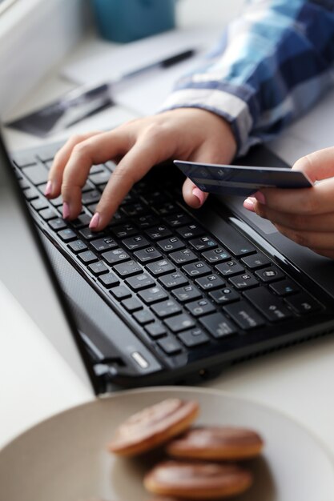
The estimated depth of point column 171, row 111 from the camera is 946 millimeters.
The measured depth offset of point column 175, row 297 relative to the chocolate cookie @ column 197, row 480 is 176 millimeters.
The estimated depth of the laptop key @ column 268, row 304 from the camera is 744 millimeters.
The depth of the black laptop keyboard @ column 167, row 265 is 786 millimeters.
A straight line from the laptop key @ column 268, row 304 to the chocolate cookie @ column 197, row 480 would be 187 millimeters long.
